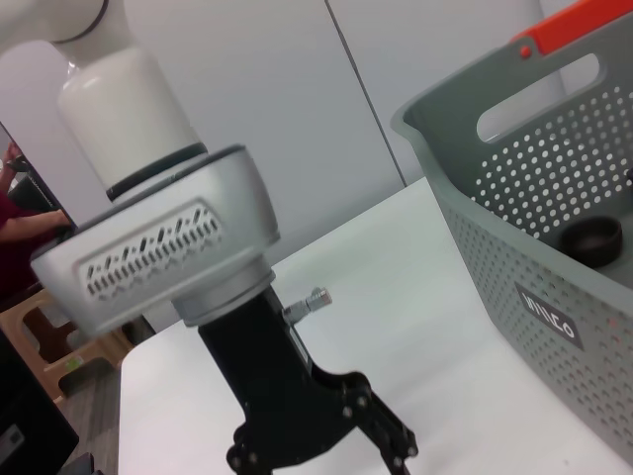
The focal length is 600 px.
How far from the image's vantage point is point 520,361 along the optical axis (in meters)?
0.443

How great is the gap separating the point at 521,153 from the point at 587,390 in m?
0.210

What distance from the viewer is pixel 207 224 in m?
0.274

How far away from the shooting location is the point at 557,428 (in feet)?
1.261

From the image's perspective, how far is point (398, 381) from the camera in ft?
1.587

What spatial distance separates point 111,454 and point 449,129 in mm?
1641

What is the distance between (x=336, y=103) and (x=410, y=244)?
8.05 inches

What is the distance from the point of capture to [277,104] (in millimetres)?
713

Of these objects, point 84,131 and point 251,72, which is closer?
point 84,131

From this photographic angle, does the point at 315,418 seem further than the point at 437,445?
No

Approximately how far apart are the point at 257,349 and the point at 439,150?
222 millimetres

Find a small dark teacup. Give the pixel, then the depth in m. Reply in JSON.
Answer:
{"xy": [592, 238], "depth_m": 0.490}

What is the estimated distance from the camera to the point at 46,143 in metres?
0.681

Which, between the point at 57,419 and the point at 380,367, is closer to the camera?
the point at 380,367

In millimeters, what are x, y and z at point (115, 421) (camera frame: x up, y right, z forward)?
(-563, -648, 1891)

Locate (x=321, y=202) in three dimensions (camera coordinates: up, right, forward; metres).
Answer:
(0.050, -0.001, 0.777)

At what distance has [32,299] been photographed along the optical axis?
2.101 metres

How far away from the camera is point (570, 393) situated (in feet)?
1.186
